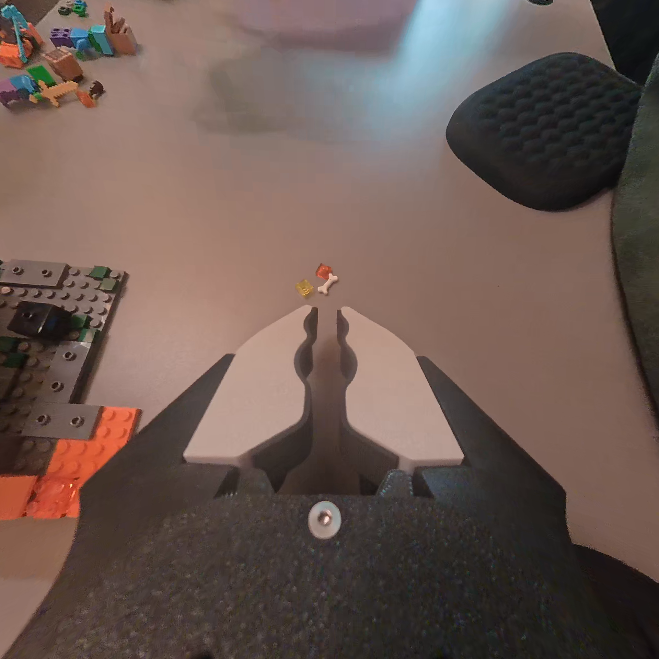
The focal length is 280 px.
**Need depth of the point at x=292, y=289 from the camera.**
approximately 17.6 cm

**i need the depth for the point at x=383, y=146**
approximately 22.6 cm

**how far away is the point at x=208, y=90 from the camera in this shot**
approximately 24.1 cm

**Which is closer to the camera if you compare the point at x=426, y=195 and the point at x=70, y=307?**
the point at x=70, y=307

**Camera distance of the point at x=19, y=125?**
approximately 21.5 cm

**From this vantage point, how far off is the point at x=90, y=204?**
approximately 19.1 cm

